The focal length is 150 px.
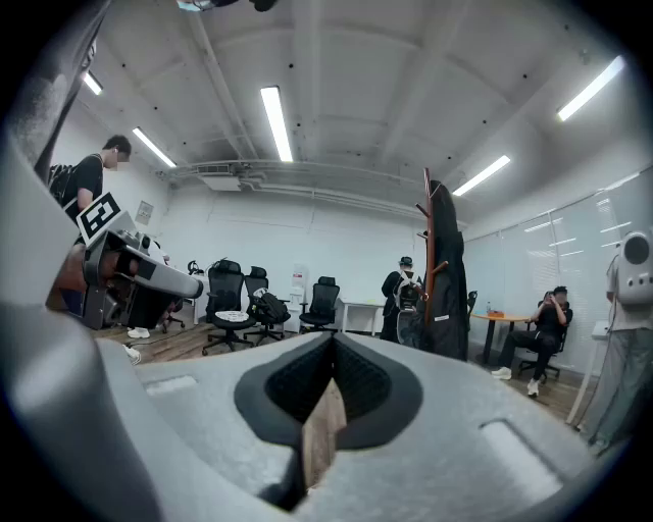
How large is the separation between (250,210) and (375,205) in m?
2.905

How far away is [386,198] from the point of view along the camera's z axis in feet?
11.147

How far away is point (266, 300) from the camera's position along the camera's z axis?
204.5 cm

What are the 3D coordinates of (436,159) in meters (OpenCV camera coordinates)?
(2.369, -2.178, 2.698)

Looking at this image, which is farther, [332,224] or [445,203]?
[332,224]

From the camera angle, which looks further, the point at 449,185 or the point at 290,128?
the point at 449,185

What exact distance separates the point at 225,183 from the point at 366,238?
11.552 feet

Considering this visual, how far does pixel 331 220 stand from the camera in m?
3.454

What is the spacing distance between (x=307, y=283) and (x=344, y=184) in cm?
239.7

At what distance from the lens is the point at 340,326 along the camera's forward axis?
2870mm

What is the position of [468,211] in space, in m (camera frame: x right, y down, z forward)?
(3.623, -1.189, 3.133)

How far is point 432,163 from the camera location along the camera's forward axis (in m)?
2.845

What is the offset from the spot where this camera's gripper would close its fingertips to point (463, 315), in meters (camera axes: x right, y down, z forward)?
(0.585, 0.200, 0.413)

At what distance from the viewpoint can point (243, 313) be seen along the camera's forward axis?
1.876 meters

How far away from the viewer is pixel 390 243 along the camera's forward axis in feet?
11.365

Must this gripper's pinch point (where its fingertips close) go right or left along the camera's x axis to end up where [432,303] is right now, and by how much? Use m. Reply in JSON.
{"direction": "right", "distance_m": 0.467}

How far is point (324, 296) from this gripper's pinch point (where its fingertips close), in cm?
280.6

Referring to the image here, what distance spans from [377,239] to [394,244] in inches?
17.50

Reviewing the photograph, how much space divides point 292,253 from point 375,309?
85.66 inches

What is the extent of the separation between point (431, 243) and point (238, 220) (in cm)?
384.0

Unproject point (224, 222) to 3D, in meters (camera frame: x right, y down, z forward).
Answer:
(-2.544, -0.834, 3.282)

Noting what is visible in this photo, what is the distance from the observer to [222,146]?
2.521 metres

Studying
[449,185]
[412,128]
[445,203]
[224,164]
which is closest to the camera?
[445,203]

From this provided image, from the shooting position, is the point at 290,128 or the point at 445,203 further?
the point at 290,128

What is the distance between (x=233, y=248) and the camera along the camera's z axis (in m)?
3.178

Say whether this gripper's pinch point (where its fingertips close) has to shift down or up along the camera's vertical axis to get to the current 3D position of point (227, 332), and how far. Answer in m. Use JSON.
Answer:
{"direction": "down", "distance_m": 0.944}

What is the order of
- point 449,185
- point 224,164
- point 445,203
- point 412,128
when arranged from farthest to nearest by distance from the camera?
point 449,185 > point 224,164 > point 412,128 > point 445,203
